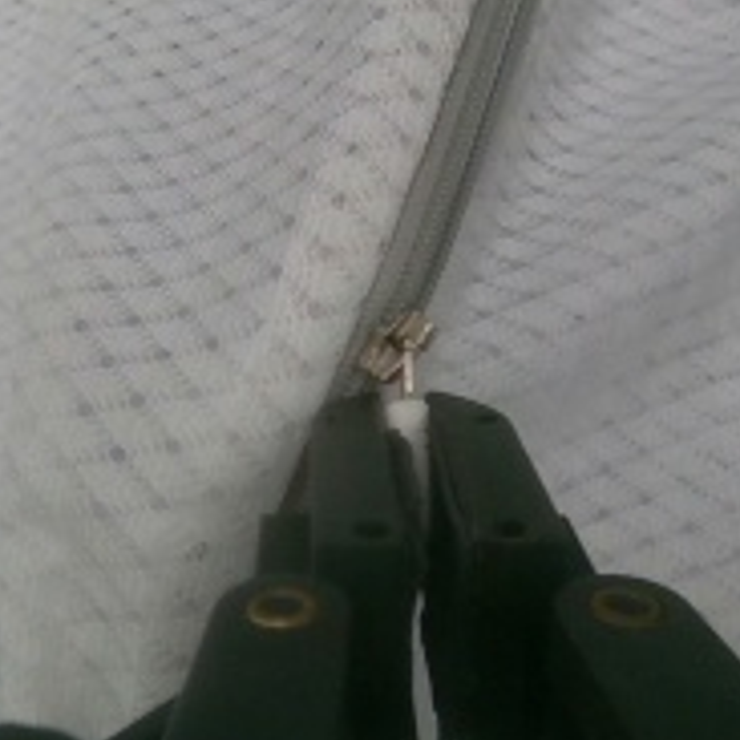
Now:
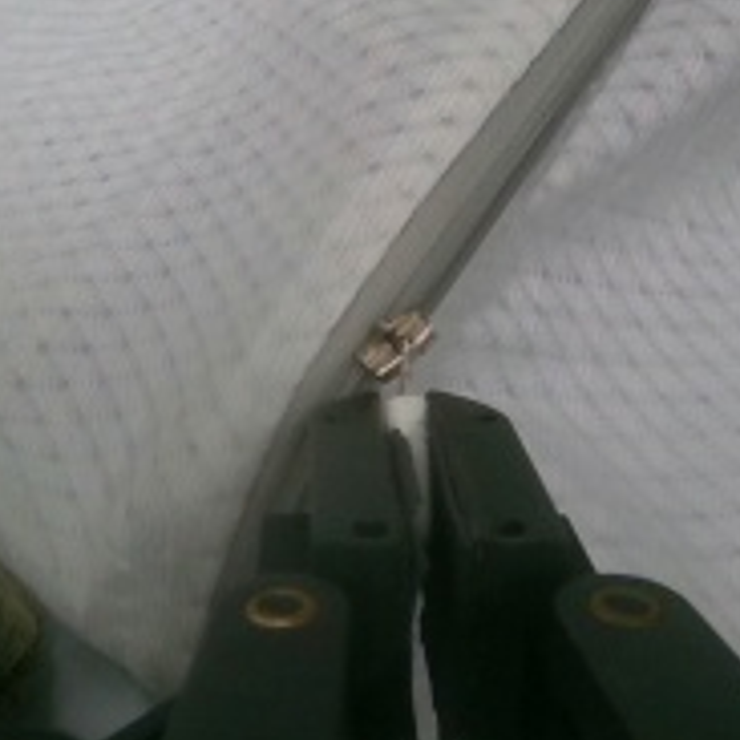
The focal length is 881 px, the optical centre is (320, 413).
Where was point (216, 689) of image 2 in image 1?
on the gripper
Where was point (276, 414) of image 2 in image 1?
moved
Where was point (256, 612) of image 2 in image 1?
on the gripper
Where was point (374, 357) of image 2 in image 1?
moved
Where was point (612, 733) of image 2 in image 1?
on the gripper
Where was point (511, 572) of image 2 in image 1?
on the gripper
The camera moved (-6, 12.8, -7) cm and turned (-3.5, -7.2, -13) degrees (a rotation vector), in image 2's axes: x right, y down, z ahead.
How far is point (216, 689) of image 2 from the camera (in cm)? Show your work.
In image 1: it moves with the camera, so can't triangulate
Depth by eye ≈ 6.4 cm
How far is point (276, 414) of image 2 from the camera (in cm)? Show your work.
In image 1: it moved, so can't triangulate
Depth by eye ≈ 10.3 cm
